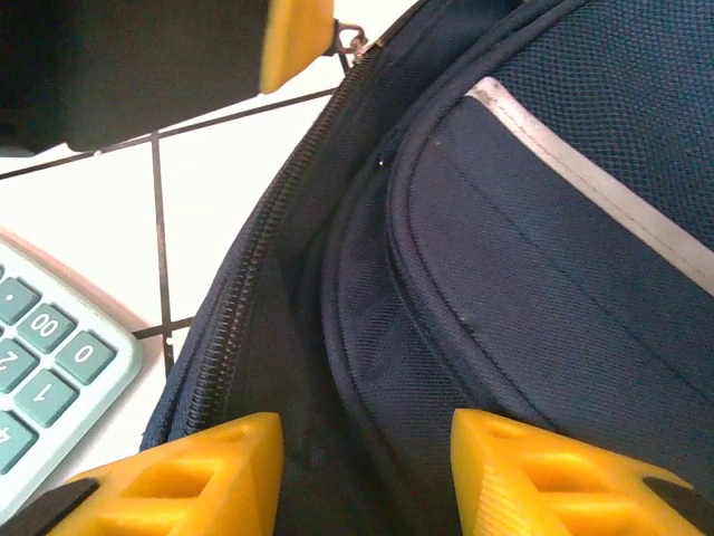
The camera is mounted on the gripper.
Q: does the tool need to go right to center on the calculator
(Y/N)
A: N
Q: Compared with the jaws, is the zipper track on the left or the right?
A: left
